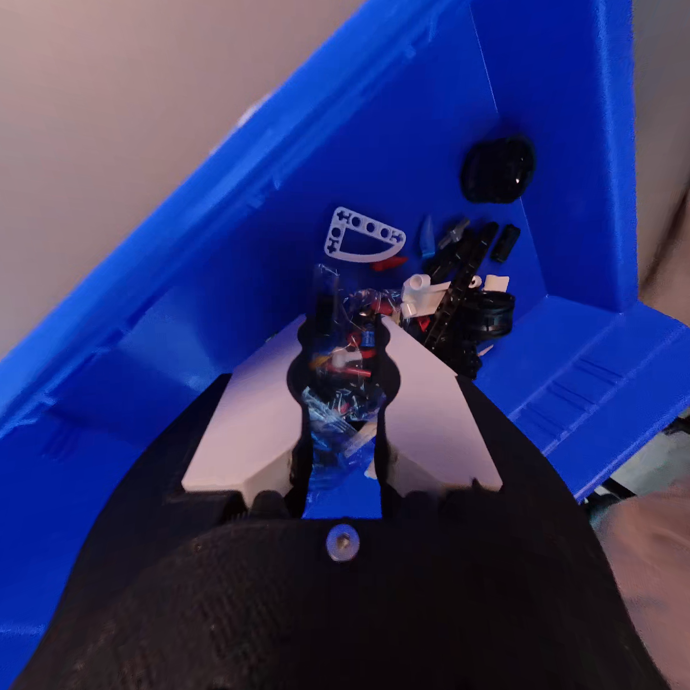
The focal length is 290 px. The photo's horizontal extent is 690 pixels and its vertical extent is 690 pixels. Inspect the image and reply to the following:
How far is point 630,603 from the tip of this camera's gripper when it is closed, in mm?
404

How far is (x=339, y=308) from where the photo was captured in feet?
0.511

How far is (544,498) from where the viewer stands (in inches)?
2.40

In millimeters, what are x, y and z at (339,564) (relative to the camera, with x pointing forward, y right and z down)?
(48, -1, 36)

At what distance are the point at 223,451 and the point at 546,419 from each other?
0.633 feet

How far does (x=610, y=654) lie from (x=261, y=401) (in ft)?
0.263

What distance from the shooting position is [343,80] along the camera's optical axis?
42mm

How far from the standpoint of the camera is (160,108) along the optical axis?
106 millimetres

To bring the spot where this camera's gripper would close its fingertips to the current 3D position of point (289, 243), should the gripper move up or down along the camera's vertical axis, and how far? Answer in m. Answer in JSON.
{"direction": "up", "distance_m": 0.035}

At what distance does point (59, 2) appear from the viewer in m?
0.088

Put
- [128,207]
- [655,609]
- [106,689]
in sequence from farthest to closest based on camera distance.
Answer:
[655,609] > [128,207] > [106,689]

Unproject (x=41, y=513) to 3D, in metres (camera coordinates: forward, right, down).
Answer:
(0.106, -0.111, 0.062)

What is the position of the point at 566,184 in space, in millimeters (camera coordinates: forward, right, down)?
(154, 118, -86)

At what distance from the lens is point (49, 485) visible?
11.3cm

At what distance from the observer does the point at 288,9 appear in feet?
0.353

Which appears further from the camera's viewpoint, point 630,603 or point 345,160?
point 630,603

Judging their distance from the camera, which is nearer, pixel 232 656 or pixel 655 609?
pixel 232 656

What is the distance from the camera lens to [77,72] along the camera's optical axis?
9.5 centimetres

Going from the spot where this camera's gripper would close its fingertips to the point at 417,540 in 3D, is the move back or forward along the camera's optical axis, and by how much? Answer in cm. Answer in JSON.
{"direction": "back", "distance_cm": 10.2}

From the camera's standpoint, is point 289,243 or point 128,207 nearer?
point 128,207

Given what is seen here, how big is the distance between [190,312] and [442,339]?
144mm

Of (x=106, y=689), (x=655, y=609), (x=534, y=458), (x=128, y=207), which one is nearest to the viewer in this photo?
(x=106, y=689)

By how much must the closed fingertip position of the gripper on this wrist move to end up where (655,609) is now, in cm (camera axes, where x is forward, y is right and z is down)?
(11.7, 28.9, 26.1)

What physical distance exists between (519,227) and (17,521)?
0.280 meters

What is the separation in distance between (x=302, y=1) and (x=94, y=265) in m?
0.129

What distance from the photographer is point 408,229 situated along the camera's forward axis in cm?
16.2

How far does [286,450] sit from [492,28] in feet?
0.630
